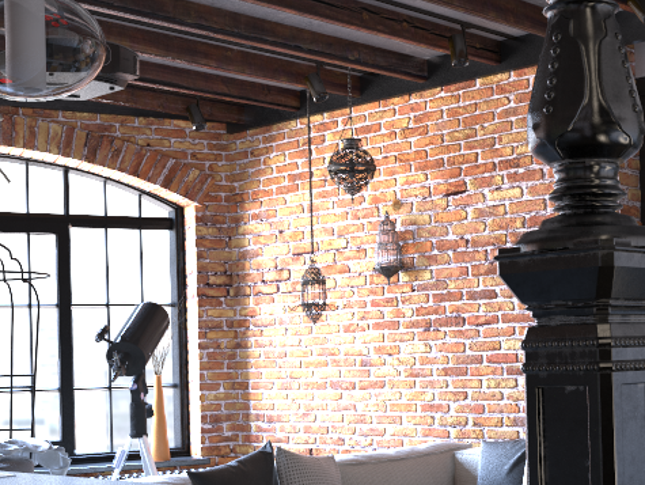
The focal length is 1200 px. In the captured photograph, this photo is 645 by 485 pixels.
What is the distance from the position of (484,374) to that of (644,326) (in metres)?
4.66

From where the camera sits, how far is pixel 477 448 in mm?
5940

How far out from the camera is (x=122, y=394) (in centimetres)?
4452

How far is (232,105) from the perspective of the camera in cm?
767

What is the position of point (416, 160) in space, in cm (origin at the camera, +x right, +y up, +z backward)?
(52, 45, -669)

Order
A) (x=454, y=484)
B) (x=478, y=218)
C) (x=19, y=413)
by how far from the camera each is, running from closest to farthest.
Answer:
(x=454, y=484) → (x=478, y=218) → (x=19, y=413)

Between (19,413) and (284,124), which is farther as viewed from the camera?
(19,413)

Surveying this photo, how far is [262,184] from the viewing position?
7647 mm

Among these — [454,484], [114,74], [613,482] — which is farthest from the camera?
[454,484]

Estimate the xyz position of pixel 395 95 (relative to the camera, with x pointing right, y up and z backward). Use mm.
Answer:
(412, 813, -6775)

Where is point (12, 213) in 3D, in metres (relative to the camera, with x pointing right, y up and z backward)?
(-1.86, 0.16, -7.58)

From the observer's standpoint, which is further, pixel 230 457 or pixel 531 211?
pixel 230 457

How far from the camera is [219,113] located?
7.59 metres

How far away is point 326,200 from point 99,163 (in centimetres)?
140

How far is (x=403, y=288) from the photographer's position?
6.71 meters

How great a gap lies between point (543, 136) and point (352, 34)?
4553mm

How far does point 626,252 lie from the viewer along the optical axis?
1.58 metres

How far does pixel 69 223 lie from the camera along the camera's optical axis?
25.3ft

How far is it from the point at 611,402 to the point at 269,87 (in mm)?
5777

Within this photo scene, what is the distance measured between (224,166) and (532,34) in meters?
2.53

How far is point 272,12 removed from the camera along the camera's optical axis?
5.74 meters

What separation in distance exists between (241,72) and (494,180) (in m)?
1.42

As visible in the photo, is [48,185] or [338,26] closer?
[338,26]
